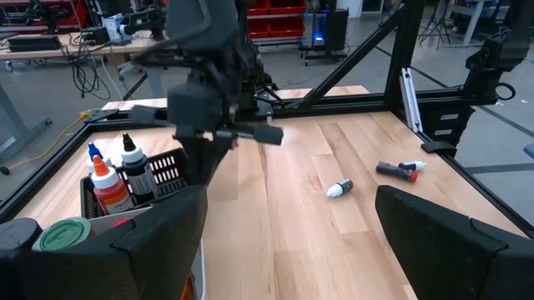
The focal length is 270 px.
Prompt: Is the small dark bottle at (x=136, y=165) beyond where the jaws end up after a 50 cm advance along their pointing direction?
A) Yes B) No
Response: B

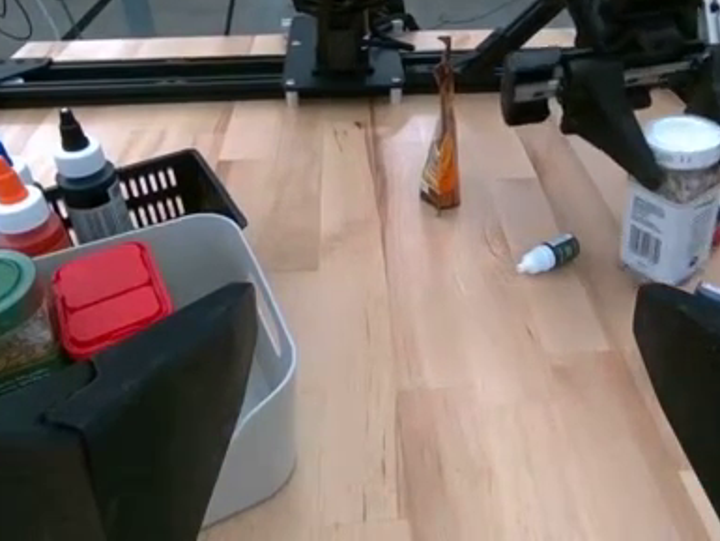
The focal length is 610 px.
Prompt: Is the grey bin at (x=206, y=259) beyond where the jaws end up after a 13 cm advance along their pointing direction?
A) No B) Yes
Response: B

